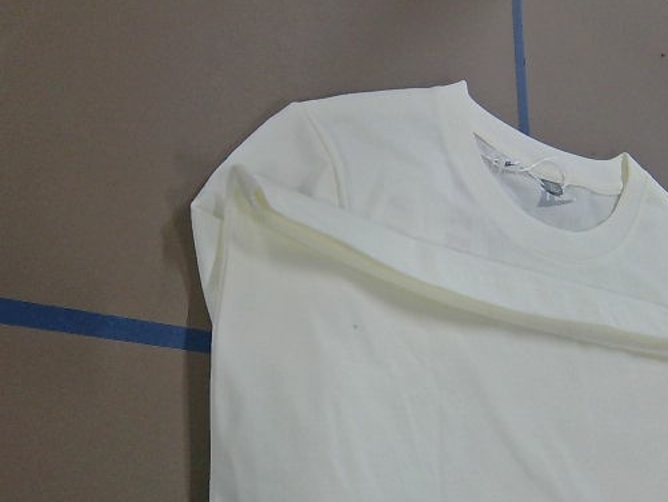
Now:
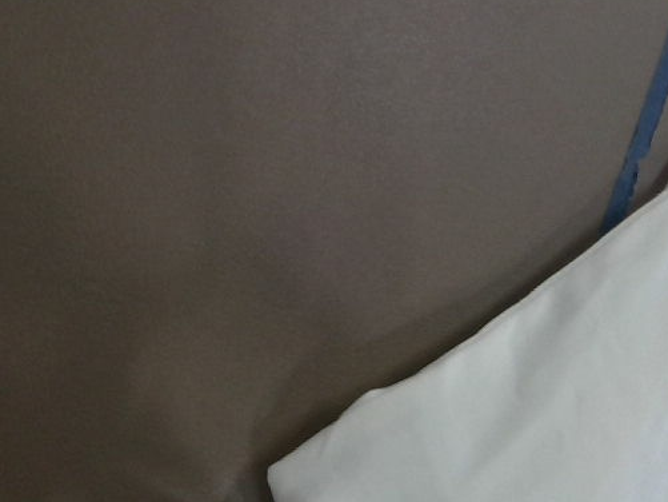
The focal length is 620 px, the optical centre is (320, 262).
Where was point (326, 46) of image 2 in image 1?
out of view
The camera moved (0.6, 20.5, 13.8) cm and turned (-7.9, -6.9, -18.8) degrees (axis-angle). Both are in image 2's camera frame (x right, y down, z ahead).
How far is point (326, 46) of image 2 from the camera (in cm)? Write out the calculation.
Same point in image 1: out of view, so can't triangulate
Depth ≈ 16.3 cm
